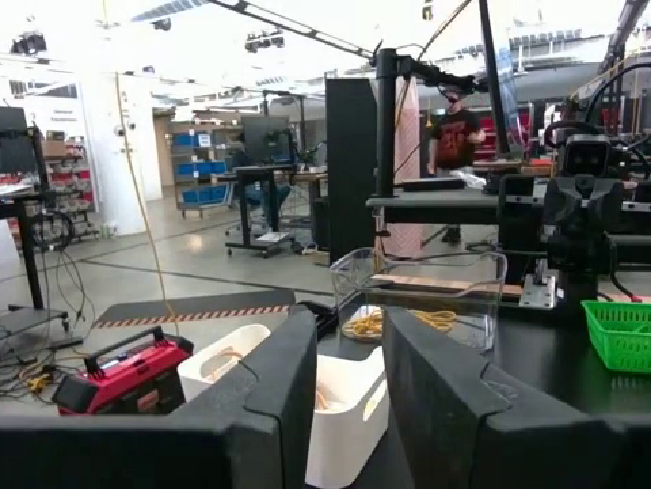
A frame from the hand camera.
distance from camera to the spot at (357, 22)?
A) 27.1 feet
B) 16.0 feet

B

Of the spot at (558, 23) and the spot at (134, 366), which sits deeper in the scene?
A) the spot at (558, 23)
B) the spot at (134, 366)

A

Calculate the distance from the spot at (558, 23) to the spot at (357, 22).
A) 4.4 feet
B) 7.1 feet

B

is the spot at (235, 269) closer than 7 feet to the camera
A) Yes
B) No

B

Tell me how far into the scene the spot at (15, 378) sits, measured from the camera.
A) 7.8 feet
B) 12.3 feet
C) 19.4 feet

A

Not the pixel distance, the real one: how far is the spot at (134, 366) from the spot at (235, 269)?
A) 8.9 feet
B) 16.5 feet

A

How far would I have to move to get from the spot at (225, 129) to the spot at (299, 211) in a straight line?
A) 1.8 feet
B) 4.8 feet
C) 1.1 feet
D) 2.9 feet

B

